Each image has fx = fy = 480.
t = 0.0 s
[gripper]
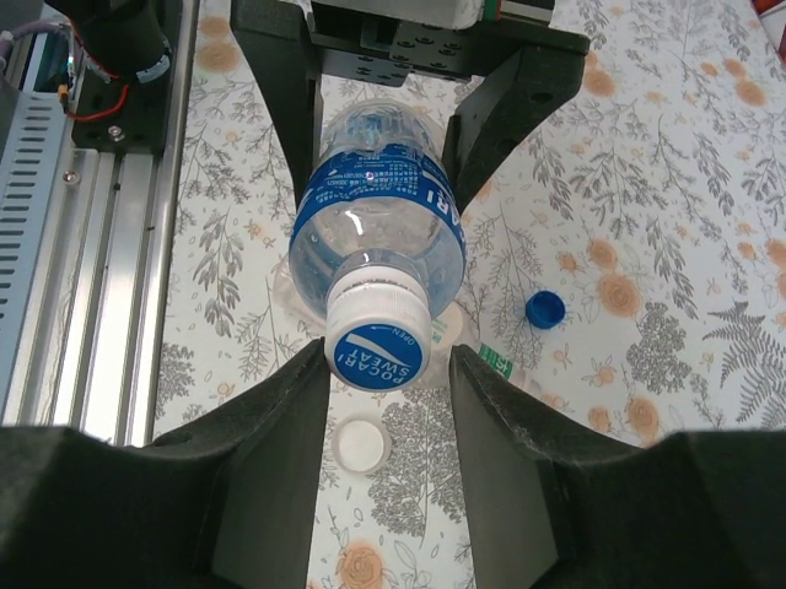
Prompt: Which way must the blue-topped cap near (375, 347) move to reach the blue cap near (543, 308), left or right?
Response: right

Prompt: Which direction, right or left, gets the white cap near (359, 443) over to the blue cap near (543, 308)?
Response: right

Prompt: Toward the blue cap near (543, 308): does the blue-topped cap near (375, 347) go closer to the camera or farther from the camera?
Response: farther

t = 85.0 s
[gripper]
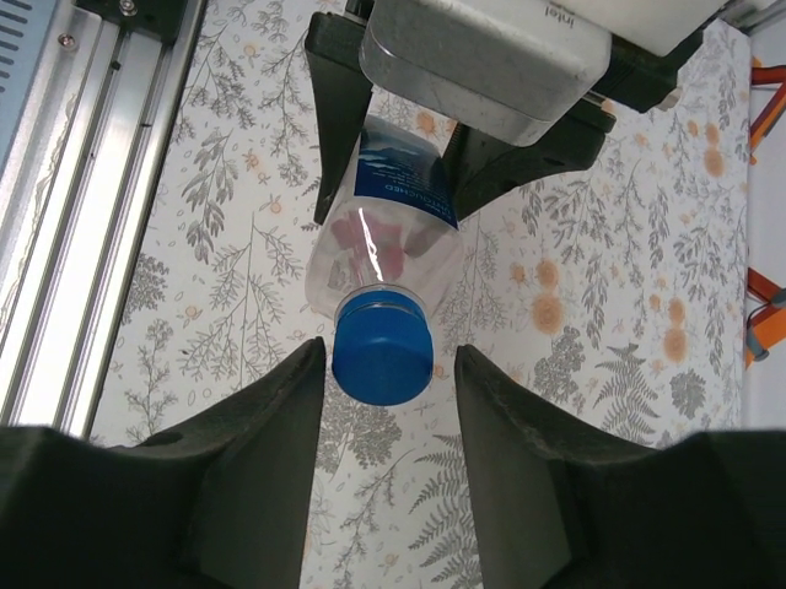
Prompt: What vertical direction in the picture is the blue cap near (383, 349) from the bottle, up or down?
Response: down

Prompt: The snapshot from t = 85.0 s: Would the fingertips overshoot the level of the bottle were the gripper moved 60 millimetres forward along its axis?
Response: yes

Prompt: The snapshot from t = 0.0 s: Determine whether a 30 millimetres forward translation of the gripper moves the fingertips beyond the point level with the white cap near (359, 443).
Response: no

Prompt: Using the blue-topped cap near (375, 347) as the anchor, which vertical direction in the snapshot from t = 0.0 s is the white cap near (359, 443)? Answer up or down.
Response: down

